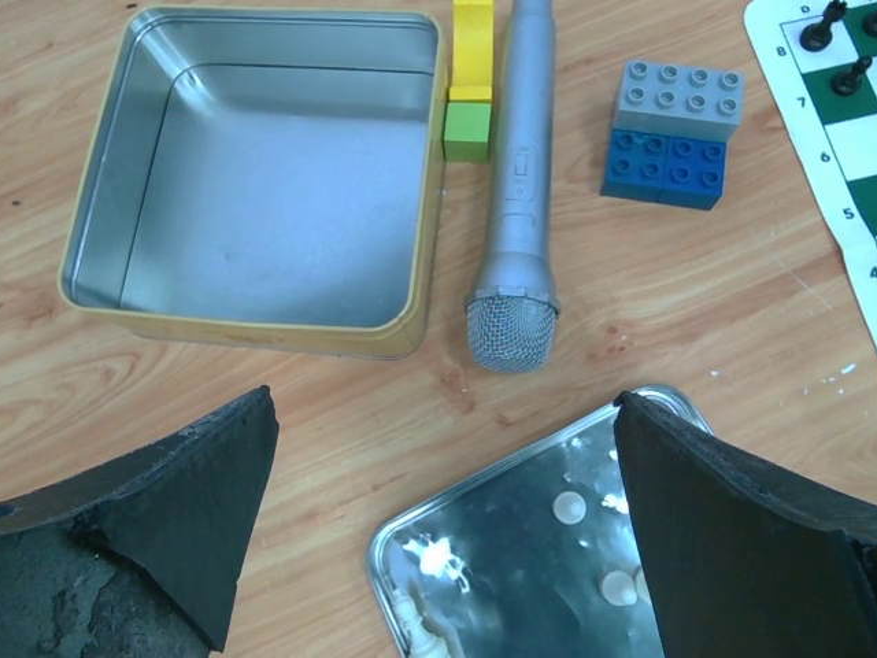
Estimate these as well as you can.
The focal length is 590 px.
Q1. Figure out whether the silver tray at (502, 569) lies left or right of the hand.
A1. right

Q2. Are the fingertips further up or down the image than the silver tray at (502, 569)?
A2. up

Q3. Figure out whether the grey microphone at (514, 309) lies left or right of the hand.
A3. right

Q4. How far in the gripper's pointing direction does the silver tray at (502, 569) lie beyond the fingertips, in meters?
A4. roughly 0.014 meters

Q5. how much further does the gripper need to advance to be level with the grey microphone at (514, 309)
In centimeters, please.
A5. roughly 10.9 centimeters

